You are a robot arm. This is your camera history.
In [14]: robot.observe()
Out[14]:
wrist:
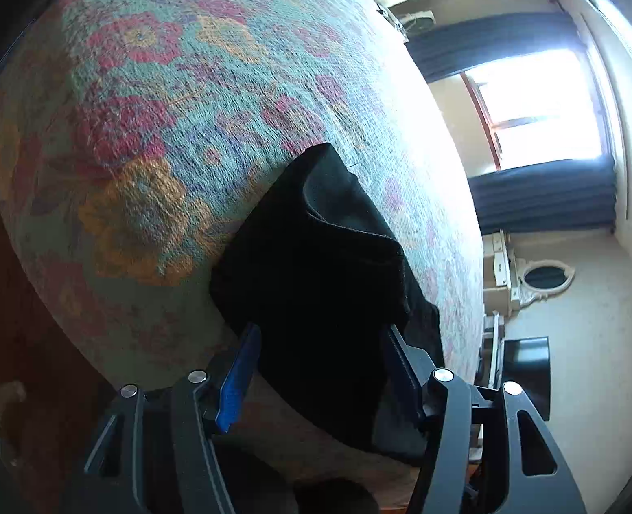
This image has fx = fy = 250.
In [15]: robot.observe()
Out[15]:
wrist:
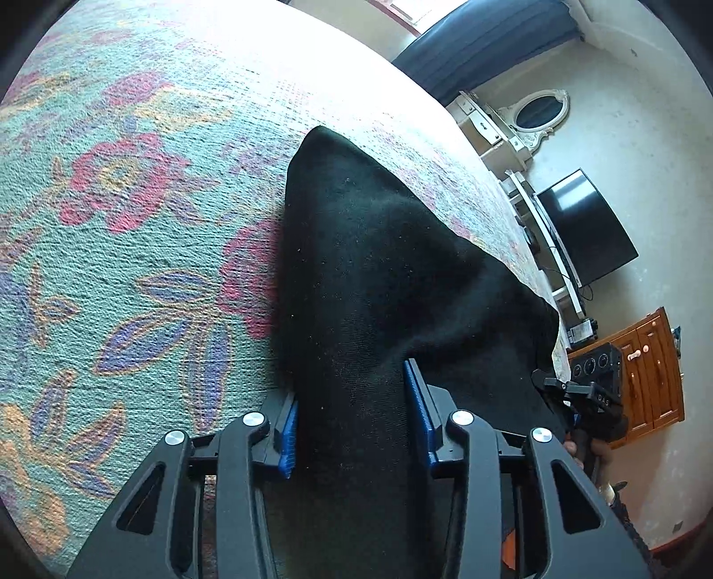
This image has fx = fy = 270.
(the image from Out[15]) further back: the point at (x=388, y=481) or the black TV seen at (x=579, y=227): The black TV seen at (x=579, y=227)
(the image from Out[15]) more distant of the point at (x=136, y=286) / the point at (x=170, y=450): The point at (x=136, y=286)
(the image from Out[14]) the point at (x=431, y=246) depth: 0.42 metres
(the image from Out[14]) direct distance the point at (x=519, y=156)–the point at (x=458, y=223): 2.92 metres
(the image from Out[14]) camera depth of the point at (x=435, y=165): 0.58 metres
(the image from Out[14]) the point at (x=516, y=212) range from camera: 2.37 metres
